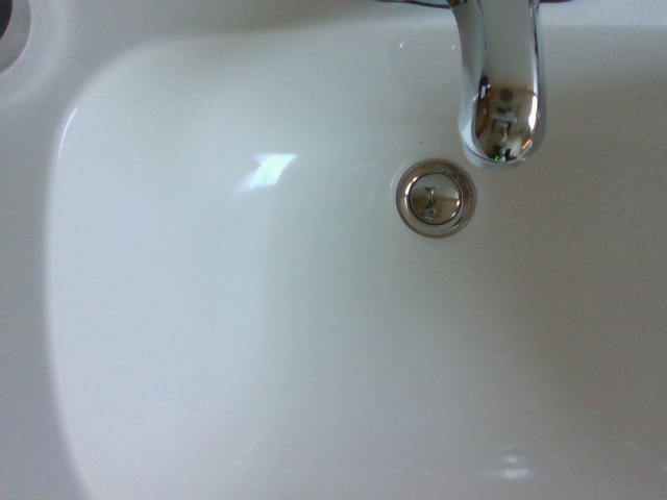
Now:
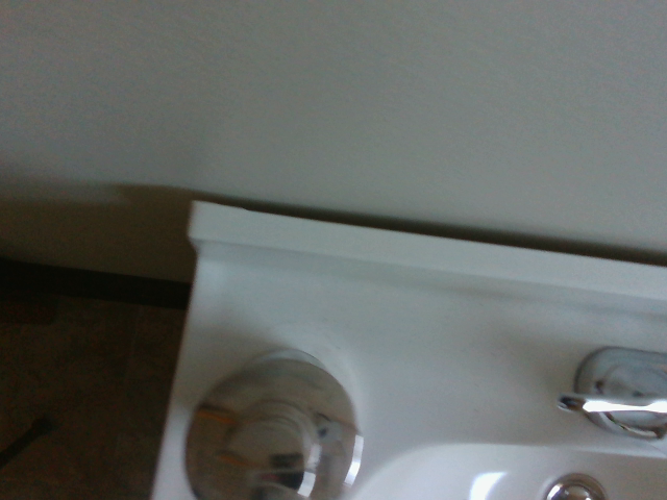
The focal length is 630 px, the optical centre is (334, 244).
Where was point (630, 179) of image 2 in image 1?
out of view
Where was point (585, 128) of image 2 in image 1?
out of view
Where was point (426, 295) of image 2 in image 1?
out of view
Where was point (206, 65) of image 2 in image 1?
out of view
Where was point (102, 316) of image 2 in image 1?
hidden
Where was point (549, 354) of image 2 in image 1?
out of view
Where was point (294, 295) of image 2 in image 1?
out of view
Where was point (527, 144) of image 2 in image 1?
out of view
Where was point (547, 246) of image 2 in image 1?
out of view
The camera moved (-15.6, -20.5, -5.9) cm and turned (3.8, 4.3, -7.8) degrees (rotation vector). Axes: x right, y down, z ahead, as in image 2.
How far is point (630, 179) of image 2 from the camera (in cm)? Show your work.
In image 1: out of view, so can't triangulate
Estimated depth ≈ 23.4 cm
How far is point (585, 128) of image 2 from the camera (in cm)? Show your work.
In image 1: out of view, so can't triangulate
Estimated depth ≈ 19.6 cm
